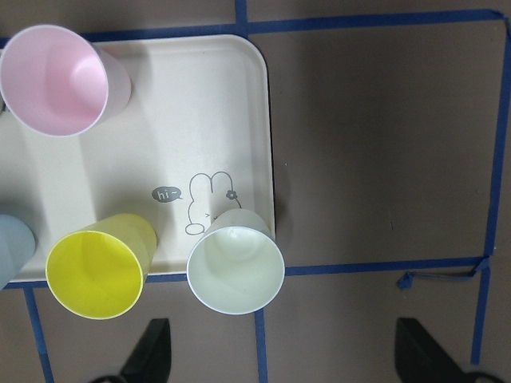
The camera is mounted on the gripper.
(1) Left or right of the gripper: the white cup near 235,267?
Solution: The white cup near 235,267? left.
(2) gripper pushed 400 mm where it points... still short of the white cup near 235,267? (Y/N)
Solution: N
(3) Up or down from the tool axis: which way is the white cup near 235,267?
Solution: The gripper should go down.
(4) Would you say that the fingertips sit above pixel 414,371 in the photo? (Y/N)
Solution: Y.
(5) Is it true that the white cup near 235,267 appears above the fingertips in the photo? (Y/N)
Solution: Y.
